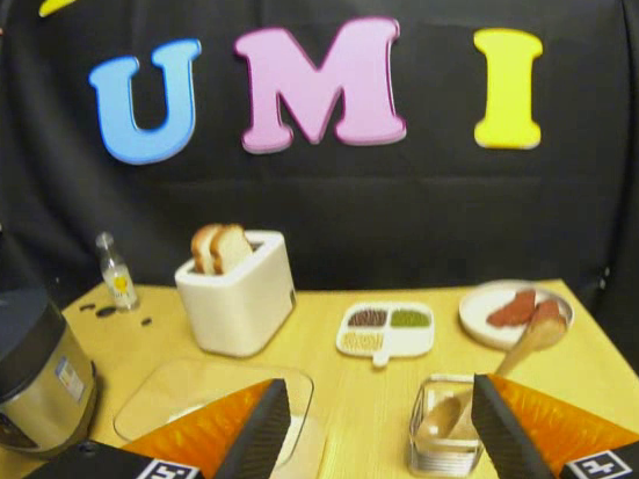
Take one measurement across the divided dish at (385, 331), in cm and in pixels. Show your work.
Real size ≈ 16.6 cm
Edge pixels: (336, 336), (435, 332)
Size in the image = √((435 - 336)² + (336 - 332)²) = 99 px
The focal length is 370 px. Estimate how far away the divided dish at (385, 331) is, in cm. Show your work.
Distance = focal length · real size / size in the image = 370 · 16.6 / 99 = 62.0 cm
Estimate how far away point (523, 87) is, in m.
0.75
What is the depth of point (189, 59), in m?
0.67
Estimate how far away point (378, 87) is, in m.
0.73
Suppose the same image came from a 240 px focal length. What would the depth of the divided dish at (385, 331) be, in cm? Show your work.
Distance = focal length · real size / size in the image = 240 · 16.6 / 99 = 40.2 cm
